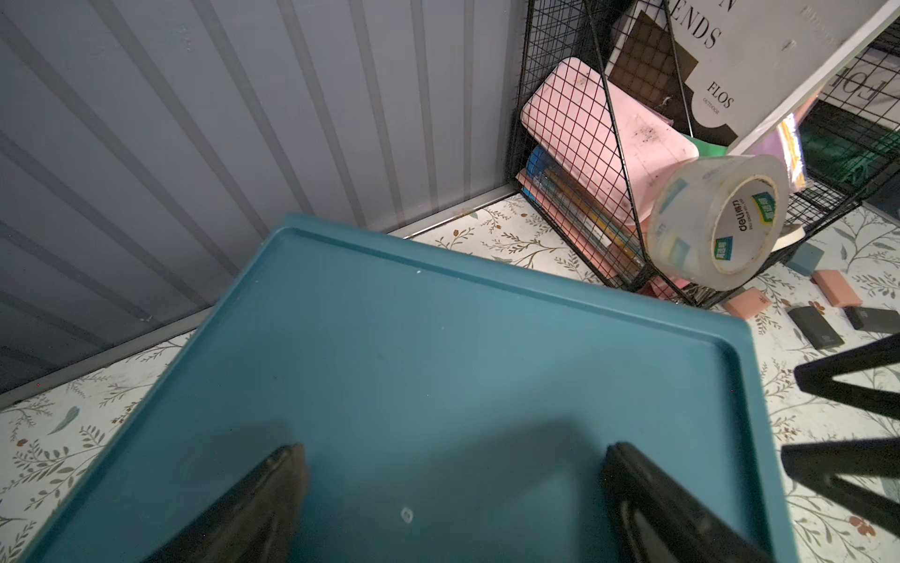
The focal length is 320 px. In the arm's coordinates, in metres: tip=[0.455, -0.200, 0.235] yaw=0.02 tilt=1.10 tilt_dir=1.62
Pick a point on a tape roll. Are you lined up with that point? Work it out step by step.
Tape roll: at (723, 243)
Going straight down, the gripper lands at: (450, 459)
Offset right in the picture ≈ 0.263 m
Offset up in the picture ≈ 0.193 m
Picture right, in the arm's axes = (cos(yaw), sin(yaw)) = (cos(0.02), sin(0.02)) = (1.000, 0.020)
Picture up, in the arm's axes = (-sin(yaw), cos(yaw)) = (-0.020, 1.000)
Move = offset right × picture right + offset up × picture up = 0.263 × (1.000, 0.020) + 0.193 × (-0.020, 1.000) = (0.259, 0.198) m
Target = tip + move = (0.455, -0.200) + (0.259, 0.198) = (0.714, -0.002) m
Length of the move = √(0.259² + 0.198²) = 0.326 m
Lined up (within 0.02 m)? 0.326 ≥ 0.02, so no
